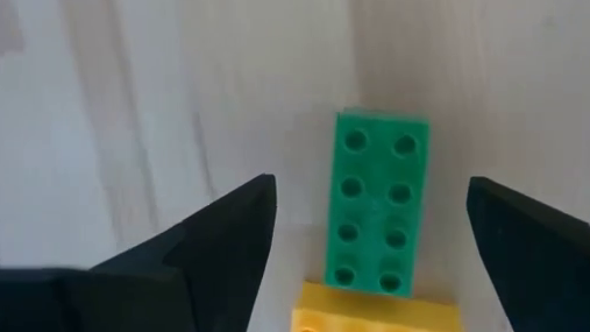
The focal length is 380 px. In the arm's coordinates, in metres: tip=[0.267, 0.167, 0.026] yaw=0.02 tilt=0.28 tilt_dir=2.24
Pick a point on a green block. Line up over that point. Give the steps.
Green block: at (375, 199)
Going straight down, the gripper lands at: (378, 181)
Gap right in the image ≈ -0.001 m
Gap up in the image ≈ -0.006 m
Image right, in the arm's axes = (cos(yaw), sin(yaw)) = (cos(0.02), sin(0.02)) = (1.000, 0.020)
Image up, in the arm's axes = (-sin(yaw), cos(yaw)) = (-0.020, 1.000)
Move = gap right · image right + gap up · image up = -0.001 · (1.000, 0.020) + (-0.006) · (-0.020, 1.000) = (-0.001, -0.006) m
New position = tip + move = (0.267, 0.167) + (-0.001, -0.006) = (0.266, 0.161) m
Distance to move = √((-0.001)² + (-0.006)²) = 0.006 m
Lined up to begin with (within 0.02 m)? 0.006 < 0.02, so yes
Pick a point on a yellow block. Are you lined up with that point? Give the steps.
Yellow block: at (375, 316)
Going straight down, the gripper lands at: (378, 181)
Gap right in the image ≈ -0.001 m
Gap up in the image ≈ -0.052 m
Image right, in the arm's axes = (cos(yaw), sin(yaw)) = (cos(0.02), sin(0.02)) = (1.000, 0.020)
Image up, in the arm's axes = (-sin(yaw), cos(yaw)) = (-0.020, 1.000)
Move = gap right · image right + gap up · image up = -0.001 · (1.000, 0.020) + (-0.052) · (-0.020, 1.000) = (0.000, -0.052) m
New position = tip + move = (0.267, 0.167) + (0.000, -0.052) = (0.267, 0.115) m
Distance to move = √(0.000² + (-0.052)²) = 0.052 m
Lined up (within 0.02 m)? 0.052 ≥ 0.02, so no
